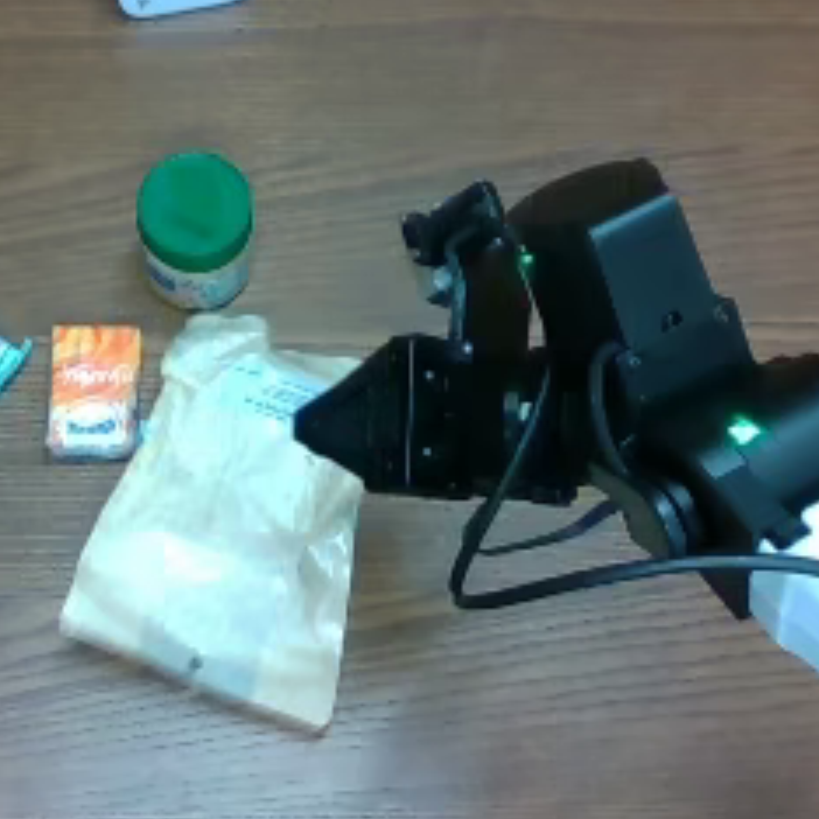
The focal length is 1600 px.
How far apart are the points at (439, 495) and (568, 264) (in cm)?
12.4
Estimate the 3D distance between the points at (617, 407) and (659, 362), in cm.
3.7
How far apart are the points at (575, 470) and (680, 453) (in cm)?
9.7
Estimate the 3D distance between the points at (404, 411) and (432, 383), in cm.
2.1
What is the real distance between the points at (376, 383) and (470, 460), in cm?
6.3
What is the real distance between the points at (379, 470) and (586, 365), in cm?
9.5
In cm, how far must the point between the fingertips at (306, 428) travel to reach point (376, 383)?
6.2
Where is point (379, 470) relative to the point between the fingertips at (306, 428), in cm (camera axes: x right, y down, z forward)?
2.5, 1.4, -9.2
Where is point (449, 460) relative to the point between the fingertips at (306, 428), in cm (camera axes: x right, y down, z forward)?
5.5, 1.0, -8.6
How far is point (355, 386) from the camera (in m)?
0.719
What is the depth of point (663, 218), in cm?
56.4
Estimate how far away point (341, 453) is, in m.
0.727
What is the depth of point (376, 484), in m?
0.662
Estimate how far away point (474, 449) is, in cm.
65.7
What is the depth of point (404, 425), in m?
0.650
